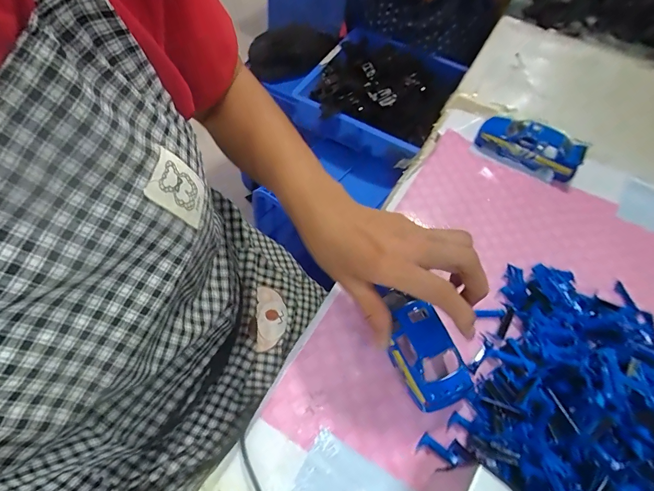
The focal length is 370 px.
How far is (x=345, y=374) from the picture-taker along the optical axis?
31.3 centimetres

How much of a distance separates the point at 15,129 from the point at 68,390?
0.474 ft

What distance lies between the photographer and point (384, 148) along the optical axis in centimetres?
82.5

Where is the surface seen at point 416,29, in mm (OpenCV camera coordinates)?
(250, -606, 1034)

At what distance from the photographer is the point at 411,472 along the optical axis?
278 millimetres

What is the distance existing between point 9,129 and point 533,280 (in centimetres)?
41.9

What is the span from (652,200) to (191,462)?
0.641 metres

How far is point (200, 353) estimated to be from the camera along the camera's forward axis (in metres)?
0.371

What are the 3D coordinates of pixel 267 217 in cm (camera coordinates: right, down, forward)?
(-14.2, -6.7, 88.3)

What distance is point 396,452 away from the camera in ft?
0.934

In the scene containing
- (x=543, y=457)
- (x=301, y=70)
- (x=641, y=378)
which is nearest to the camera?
(x=543, y=457)

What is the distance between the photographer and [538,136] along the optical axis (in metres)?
0.469

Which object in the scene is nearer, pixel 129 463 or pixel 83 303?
pixel 83 303

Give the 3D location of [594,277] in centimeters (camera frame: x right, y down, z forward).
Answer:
(28.6, 3.4, 39.5)

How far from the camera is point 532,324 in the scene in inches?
13.35

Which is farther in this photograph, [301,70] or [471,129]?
[301,70]

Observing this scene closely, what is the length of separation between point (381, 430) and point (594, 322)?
0.736ft

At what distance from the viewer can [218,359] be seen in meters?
0.402

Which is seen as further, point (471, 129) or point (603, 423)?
point (471, 129)

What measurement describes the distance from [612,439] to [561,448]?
5.0 cm

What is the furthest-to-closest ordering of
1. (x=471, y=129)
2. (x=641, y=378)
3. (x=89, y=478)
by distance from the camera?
(x=471, y=129) > (x=89, y=478) > (x=641, y=378)

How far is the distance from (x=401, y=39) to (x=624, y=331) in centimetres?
93.5

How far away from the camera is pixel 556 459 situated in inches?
10.72
